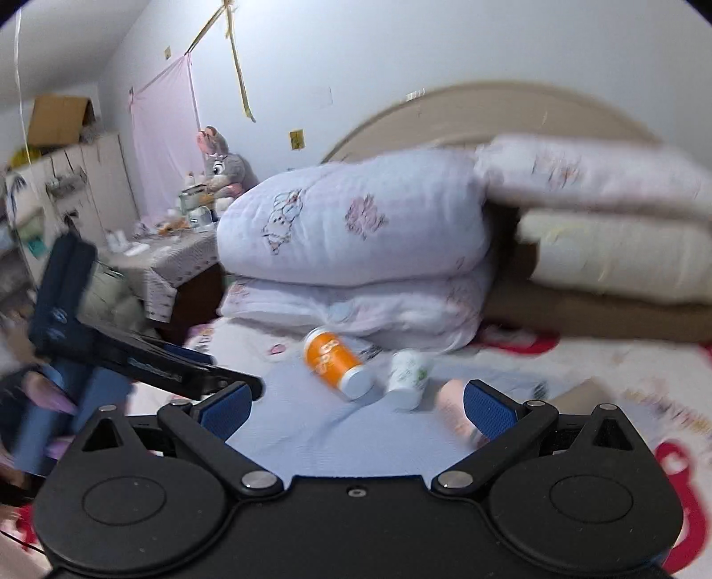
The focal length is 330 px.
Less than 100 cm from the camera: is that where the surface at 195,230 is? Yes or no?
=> No.
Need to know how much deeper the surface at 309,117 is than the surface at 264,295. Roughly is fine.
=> Approx. 43 cm.
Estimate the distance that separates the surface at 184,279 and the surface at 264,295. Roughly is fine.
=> Approx. 73 cm.
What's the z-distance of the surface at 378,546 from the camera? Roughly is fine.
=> Approx. 4 cm.
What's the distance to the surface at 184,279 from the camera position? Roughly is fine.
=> Approx. 129 cm.
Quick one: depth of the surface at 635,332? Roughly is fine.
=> Approx. 49 cm.
